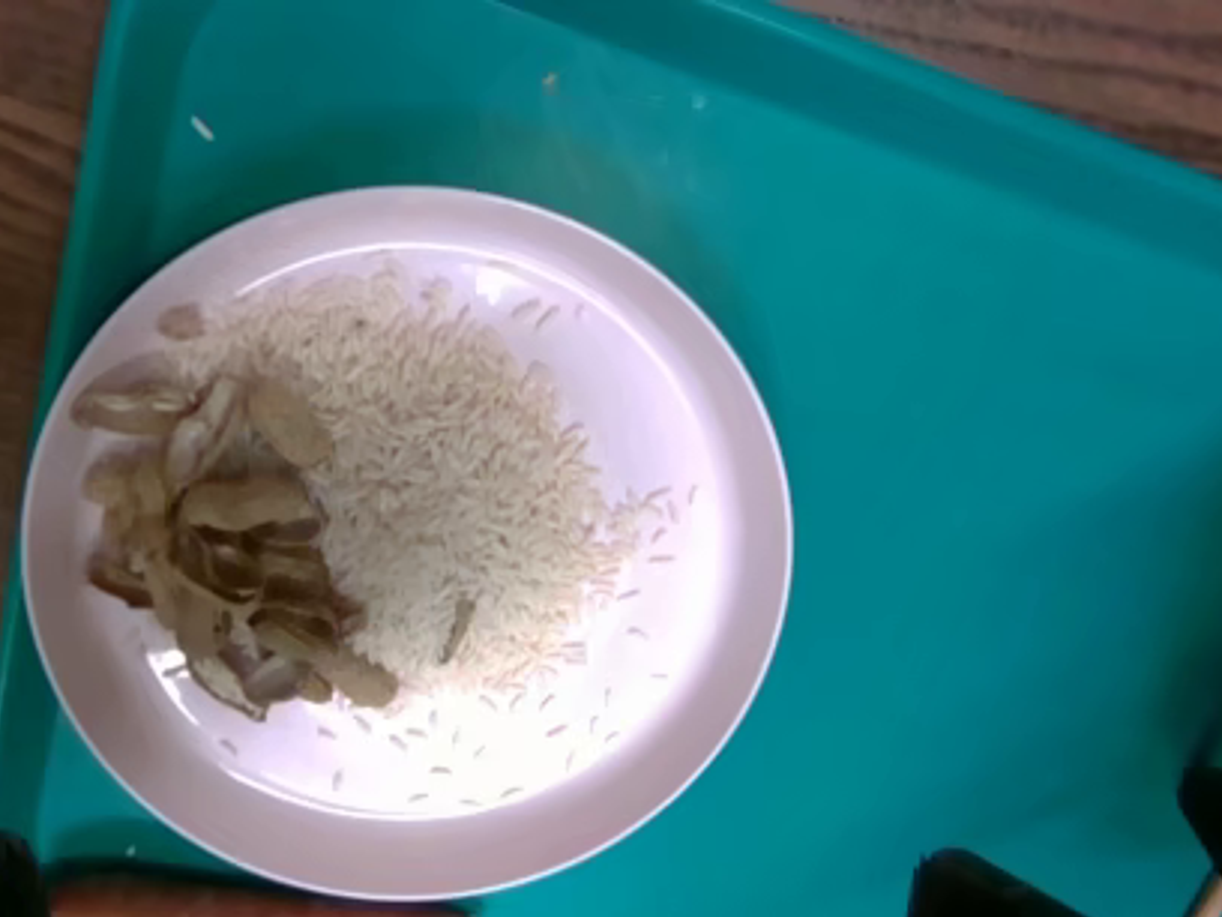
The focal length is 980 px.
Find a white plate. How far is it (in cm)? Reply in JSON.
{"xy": [351, 804], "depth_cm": 27.8}
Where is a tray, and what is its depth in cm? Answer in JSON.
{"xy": [1091, 364], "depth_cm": 25.2}
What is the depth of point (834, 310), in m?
0.24
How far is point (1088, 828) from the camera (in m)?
0.30
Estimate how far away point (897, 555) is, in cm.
26.7
